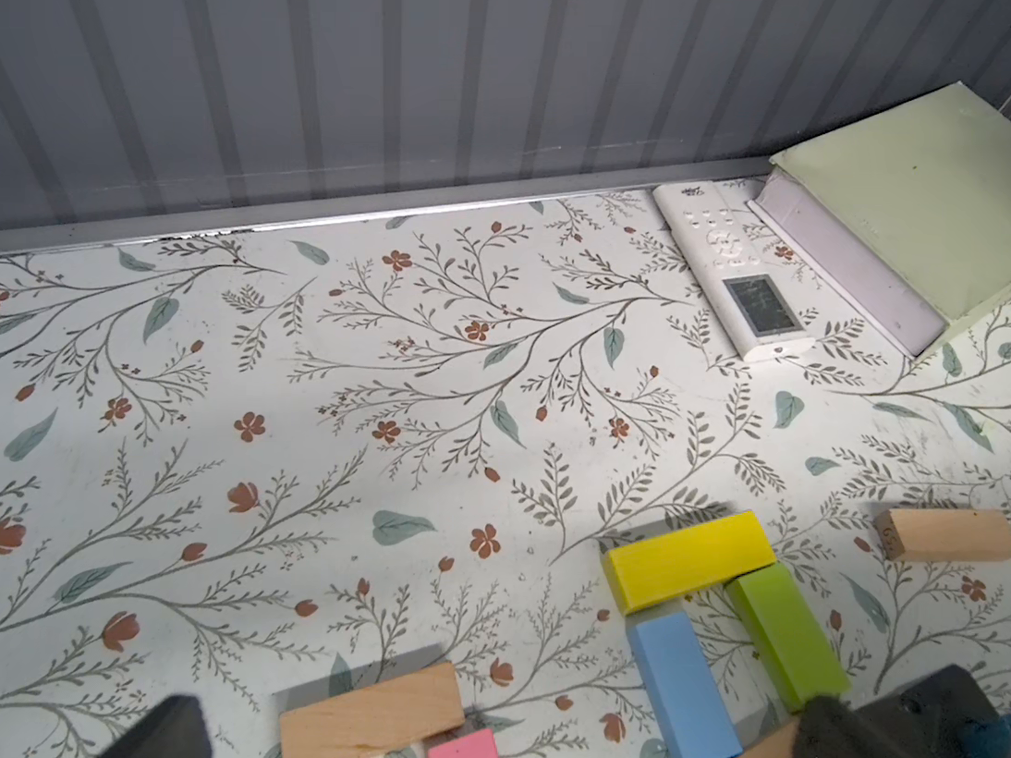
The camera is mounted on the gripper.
If this photo were turned upside down, which would then appear lower in it: the plain tan block at pixel (378,718) or the yellow block at pixel (655,568)?
=> the yellow block
Suppose the yellow block at pixel (655,568) is centered in the frame; which way should the camera turn to center the plain tan block at pixel (378,718) instead, left or right?
=> left
To separate the light blue block at pixel (667,649) from the plain tan block at pixel (378,718) by inserting the gripper between them, on which side of the plain tan block at pixel (378,718) does it enter in the image, right or left?
=> right
Which of the plain tan block at pixel (378,718) or the yellow block at pixel (655,568) sits with a smaller gap to the image's upper border?
=> the yellow block
Is a small rightward camera yaw a good way to centre the light blue block at pixel (667,649)?
=> yes
